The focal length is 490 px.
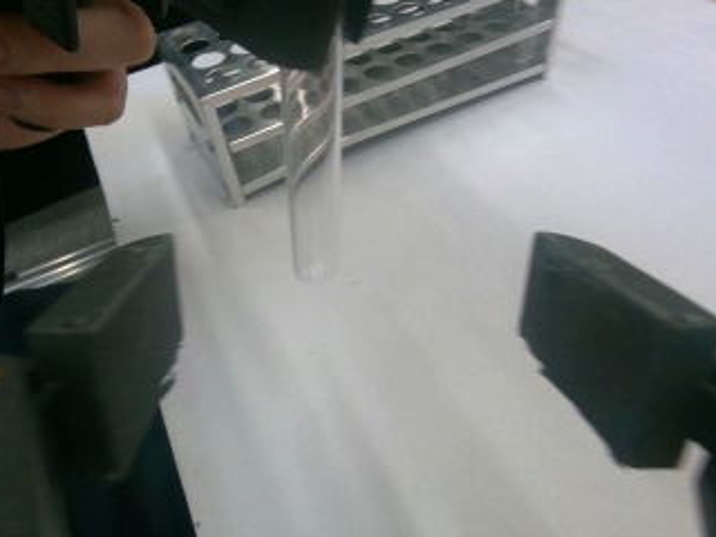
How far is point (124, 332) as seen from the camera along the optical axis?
0.07m

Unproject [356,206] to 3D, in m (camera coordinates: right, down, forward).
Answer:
(-0.001, -0.035, 0.282)

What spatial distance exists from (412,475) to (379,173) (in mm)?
181

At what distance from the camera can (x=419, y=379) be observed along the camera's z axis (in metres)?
0.20

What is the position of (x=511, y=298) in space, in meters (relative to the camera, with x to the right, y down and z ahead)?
(0.069, 0.014, 0.229)

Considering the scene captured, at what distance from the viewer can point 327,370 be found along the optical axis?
21.1 centimetres

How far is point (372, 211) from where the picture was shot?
0.28 meters

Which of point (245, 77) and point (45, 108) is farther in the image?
point (245, 77)

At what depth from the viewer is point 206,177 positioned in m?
0.32

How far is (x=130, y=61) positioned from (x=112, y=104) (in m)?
0.02

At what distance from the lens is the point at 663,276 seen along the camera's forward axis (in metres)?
0.23

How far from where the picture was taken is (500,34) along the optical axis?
1.043 feet

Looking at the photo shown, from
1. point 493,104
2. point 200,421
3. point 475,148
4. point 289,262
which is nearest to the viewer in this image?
point 200,421

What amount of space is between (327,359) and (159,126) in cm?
25.5

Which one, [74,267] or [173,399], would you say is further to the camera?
[74,267]

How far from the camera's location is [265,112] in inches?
10.94

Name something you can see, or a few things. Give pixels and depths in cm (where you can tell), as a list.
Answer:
- tube (314,168)
- metal rack (381,68): 29.8 cm

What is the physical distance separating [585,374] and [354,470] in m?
0.12
